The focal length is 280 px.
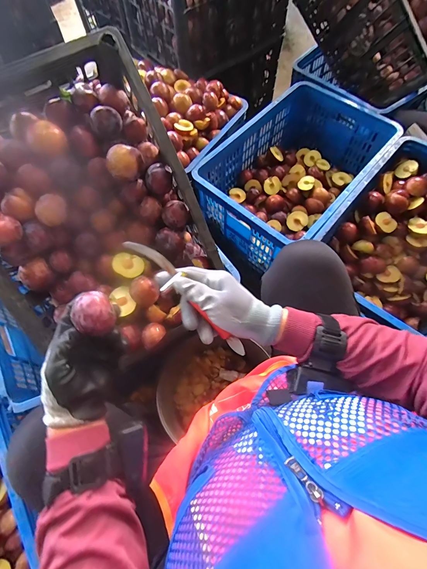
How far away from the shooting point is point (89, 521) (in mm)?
278

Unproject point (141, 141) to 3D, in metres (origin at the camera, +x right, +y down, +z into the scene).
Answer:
(-0.129, -0.257, 0.510)

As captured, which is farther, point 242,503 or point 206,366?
point 206,366

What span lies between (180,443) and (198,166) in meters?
0.652

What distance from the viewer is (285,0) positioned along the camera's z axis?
969mm

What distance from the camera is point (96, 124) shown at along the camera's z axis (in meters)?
0.475

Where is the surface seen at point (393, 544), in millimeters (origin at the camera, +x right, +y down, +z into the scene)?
(97, 140, 153)

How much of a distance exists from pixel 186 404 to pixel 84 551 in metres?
0.442

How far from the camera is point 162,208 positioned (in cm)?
54.9

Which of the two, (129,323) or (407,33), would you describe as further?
(407,33)

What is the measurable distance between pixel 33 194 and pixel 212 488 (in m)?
0.509

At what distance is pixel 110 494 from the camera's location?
0.304 meters

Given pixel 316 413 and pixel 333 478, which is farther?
pixel 316 413

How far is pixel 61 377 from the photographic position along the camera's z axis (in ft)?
1.052

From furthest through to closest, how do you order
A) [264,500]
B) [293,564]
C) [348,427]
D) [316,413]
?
[316,413]
[348,427]
[264,500]
[293,564]

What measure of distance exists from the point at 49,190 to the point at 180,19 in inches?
27.12

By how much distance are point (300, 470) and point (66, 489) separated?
240 millimetres

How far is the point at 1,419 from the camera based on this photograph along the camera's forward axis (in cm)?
54.5

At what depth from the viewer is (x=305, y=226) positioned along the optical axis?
2.921ft

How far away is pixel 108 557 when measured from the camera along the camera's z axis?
269 mm

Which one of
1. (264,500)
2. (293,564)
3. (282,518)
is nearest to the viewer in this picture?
(293,564)

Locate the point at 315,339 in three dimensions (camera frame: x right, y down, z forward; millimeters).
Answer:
(118, 64, 332)

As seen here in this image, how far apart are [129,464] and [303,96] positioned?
112.6 cm
